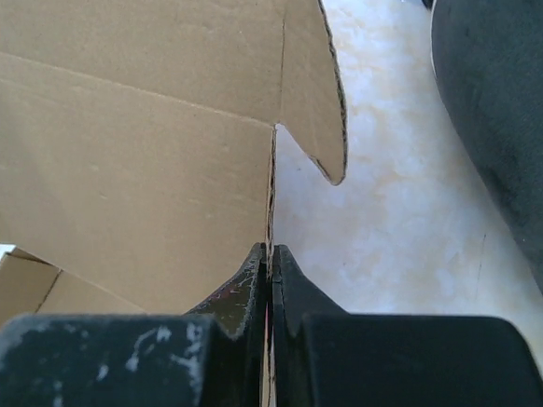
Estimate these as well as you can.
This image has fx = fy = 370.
Operator: So how far away from us is pixel (452, 49) in this picture?
Robot: 11.2 inches
Operator: Seen from the camera, which is farther off, pixel (487, 151) or pixel (355, 288)?
Robot: Pixel (355, 288)
Operator: Does pixel (85, 170) appear deeper in the image than pixel (52, 227)? Yes or no?
Robot: No
Operator: pixel (256, 114) vs pixel (522, 29), which is further away
Robot: Pixel (522, 29)
Operator: how far pixel (85, 170) from pixel (256, 114)
Robot: 4.9 inches
Operator: How far off is pixel (522, 29) from pixel (355, 288)?
Robot: 9.3 inches
Operator: For the log: distance between pixel (452, 49) and pixel (52, 227)?
Robot: 13.2 inches
